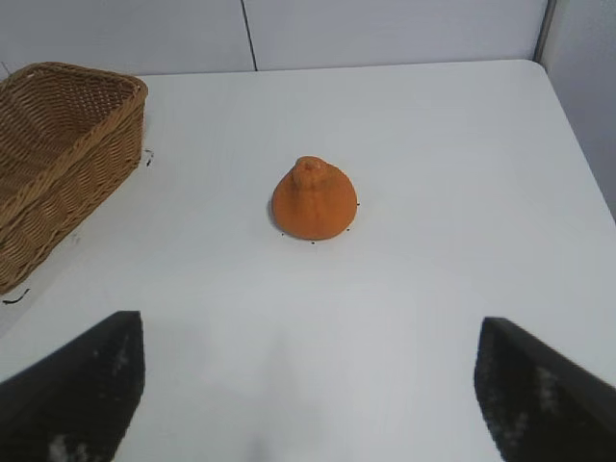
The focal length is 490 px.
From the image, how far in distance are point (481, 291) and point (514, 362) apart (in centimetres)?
33.9

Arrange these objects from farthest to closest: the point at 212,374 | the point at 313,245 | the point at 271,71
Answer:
1. the point at 271,71
2. the point at 313,245
3. the point at 212,374

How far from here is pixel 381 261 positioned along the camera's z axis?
0.454 meters

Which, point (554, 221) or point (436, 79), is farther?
point (436, 79)

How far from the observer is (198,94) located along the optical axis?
670 mm

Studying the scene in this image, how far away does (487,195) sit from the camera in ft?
1.646

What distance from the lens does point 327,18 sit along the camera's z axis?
0.647 m

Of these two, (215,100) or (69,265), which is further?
(215,100)

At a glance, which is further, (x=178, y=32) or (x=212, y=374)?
(x=178, y=32)

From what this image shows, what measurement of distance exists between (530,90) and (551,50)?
2.93 inches

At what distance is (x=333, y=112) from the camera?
0.622 metres

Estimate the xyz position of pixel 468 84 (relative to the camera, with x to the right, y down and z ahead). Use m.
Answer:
(0.203, -0.176, 0.642)

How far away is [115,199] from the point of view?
21.10 inches

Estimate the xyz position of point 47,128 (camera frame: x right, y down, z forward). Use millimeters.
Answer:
(-313, -109, 593)

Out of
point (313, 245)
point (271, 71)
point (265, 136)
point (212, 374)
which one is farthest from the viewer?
point (271, 71)

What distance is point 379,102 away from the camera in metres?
0.628

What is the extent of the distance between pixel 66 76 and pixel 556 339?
0.564 metres

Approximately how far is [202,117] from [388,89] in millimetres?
243

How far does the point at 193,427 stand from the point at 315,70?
1.632 ft

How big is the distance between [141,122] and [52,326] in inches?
9.08

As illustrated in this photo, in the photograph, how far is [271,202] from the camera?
0.496m

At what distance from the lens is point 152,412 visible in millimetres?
371

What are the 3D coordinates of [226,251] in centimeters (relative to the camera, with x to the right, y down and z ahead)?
(-8.1, 3.0, 47.5)
